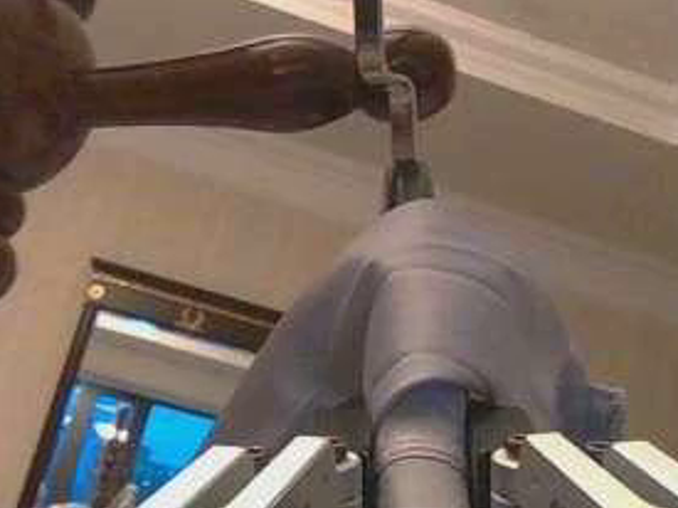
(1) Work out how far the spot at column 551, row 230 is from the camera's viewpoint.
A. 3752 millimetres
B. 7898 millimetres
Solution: A. 3752 millimetres
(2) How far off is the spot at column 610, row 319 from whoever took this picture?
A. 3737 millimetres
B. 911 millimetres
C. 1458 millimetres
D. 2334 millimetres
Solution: A. 3737 millimetres
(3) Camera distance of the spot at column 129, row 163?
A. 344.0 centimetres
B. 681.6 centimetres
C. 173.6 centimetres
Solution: A. 344.0 centimetres
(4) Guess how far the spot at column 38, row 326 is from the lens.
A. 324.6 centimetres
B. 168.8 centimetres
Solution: A. 324.6 centimetres
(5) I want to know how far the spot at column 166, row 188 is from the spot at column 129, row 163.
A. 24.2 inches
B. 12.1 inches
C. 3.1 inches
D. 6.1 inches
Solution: D. 6.1 inches
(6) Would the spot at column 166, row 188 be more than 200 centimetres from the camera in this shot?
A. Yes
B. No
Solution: A. Yes
